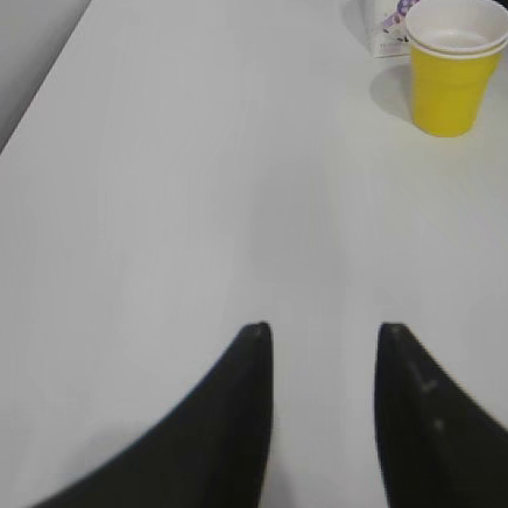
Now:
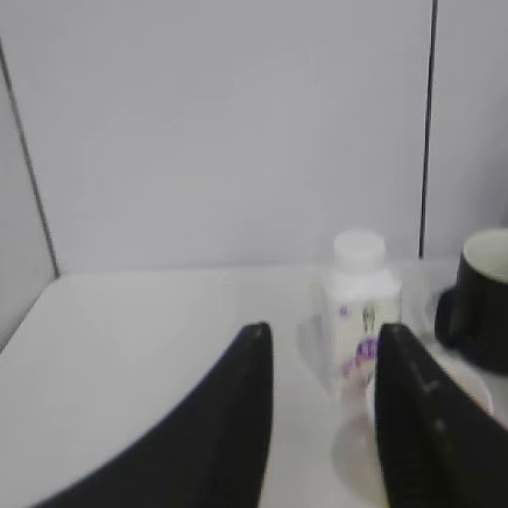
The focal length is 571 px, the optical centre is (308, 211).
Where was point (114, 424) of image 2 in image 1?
[188, 67]
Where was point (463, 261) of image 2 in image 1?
out of view
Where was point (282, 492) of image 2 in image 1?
[329, 111]
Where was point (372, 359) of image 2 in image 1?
[409, 17]
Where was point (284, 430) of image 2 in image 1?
[331, 75]
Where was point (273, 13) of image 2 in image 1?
out of view
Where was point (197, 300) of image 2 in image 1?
out of view
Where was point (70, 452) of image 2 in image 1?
[156, 83]
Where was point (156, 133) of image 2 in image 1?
out of view
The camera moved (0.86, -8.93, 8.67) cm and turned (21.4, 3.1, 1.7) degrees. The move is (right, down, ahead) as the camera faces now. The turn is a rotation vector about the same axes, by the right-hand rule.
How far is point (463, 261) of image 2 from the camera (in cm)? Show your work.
Same point in image 1: out of view, so can't triangulate
Depth ~ 47.4 cm
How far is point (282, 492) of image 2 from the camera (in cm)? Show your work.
Same point in image 1: (329, 111)
Lens distortion: small
With the camera's turn undone = (329, 111) rotated by (-21.4, -3.1, -1.7) degrees = (298, 327)
Parallax in y = 327 - 492 = -165 px
Pixels from centre = 327 - 211 = 116 px
Depth = (focal length * move down - pixels from centre * move ahead) / parallax = (571 * (-8.93) - 116 * 8.67) / (-165) = (-5099.03 - 1005.72) / (-165) = -6104.75 / (-165) = 37.0 cm
